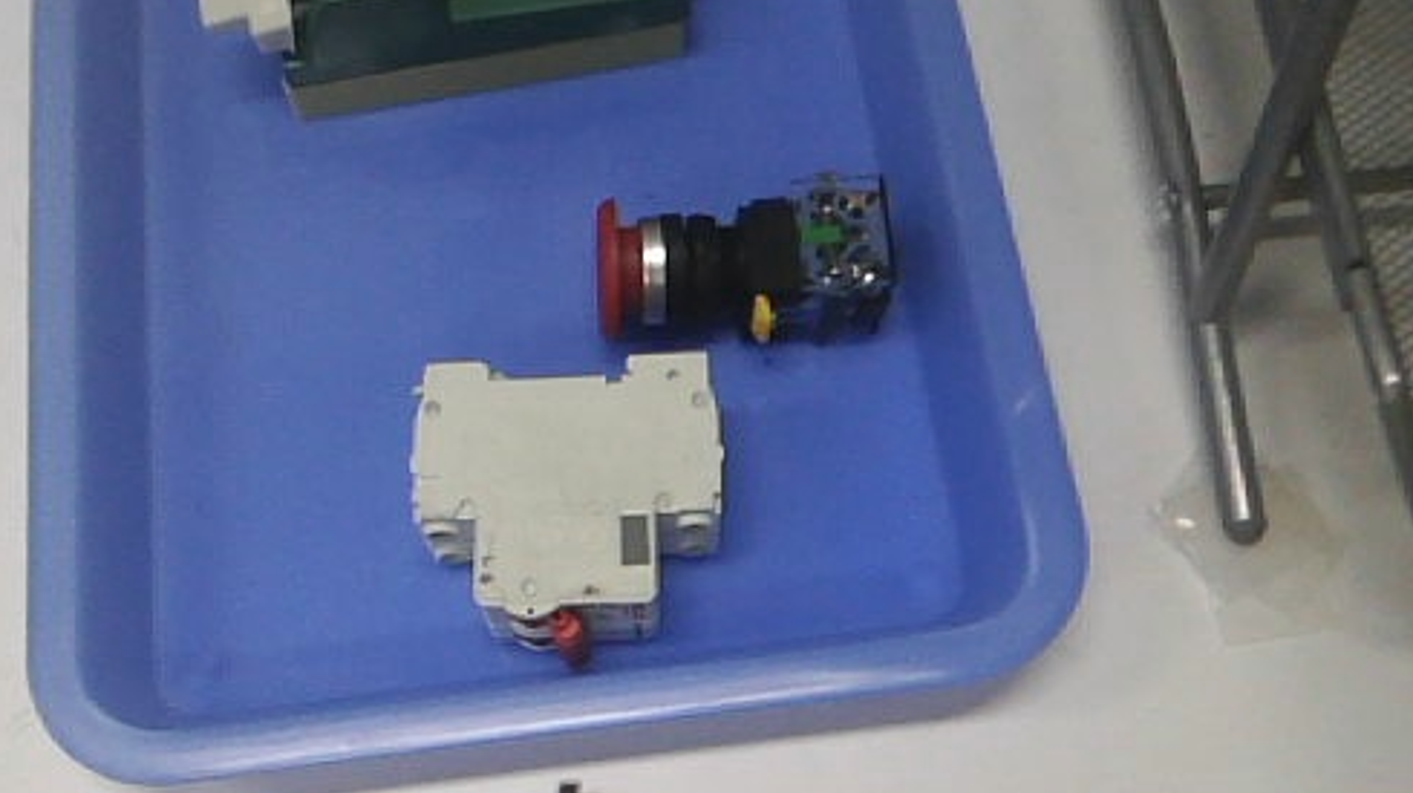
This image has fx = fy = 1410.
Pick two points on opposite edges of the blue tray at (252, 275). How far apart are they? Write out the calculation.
Real span ≈ 26.3 cm
Edges: (33, 374), (1045, 374)
Span in pixels = 1045 - 33 = 1012 px
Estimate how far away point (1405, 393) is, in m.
0.302
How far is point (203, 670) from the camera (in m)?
0.379
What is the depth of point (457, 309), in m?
0.407
